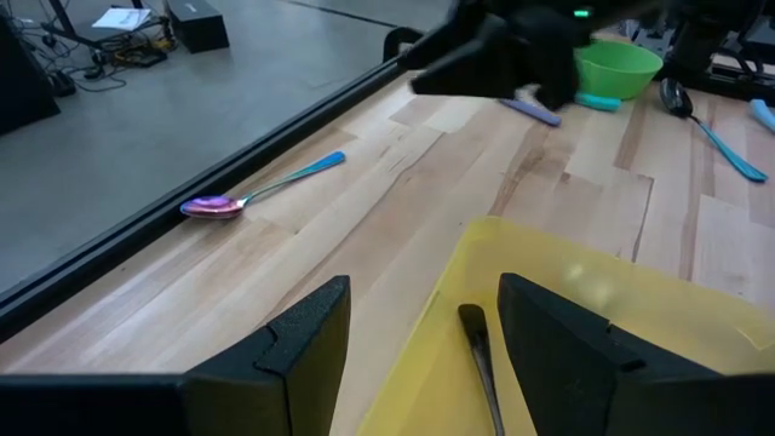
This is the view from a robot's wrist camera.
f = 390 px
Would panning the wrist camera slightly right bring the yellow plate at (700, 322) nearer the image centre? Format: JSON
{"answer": "yes"}
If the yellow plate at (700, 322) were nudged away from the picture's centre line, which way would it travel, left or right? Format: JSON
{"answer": "right"}
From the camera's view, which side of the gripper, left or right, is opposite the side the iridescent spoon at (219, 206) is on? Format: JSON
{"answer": "right"}
